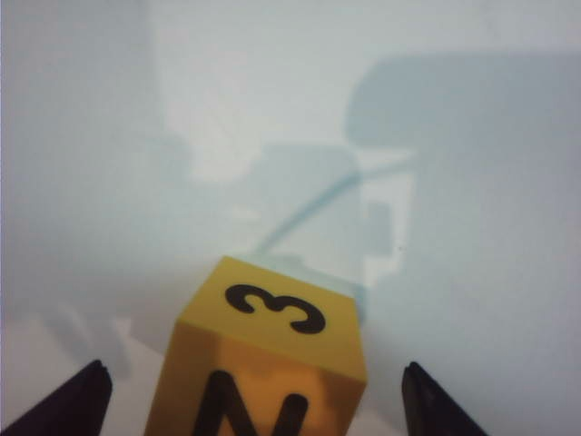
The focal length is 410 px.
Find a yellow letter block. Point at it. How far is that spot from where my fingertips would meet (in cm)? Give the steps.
Where the fingertips would meet: pixel (257, 377), depth ≈ 9.6 cm
Yellow letter block: pixel (265, 354), depth ≈ 10.1 cm
Ahead = object depth - fingertip depth = 10.1 - 9.6 = 0.5 cm
Right of the fingertips ≈ 0.2 cm
Down from the fingertips ≈ -0.3 cm
Straight-line distance = sqrt(ahead^2 + right^2 + down^2) = sqrt(0.5^2 + 0.2^2 + (-0.3)^2) = 0.6 cm
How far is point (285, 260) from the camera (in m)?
0.146
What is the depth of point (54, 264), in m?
0.155
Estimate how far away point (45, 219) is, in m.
0.151
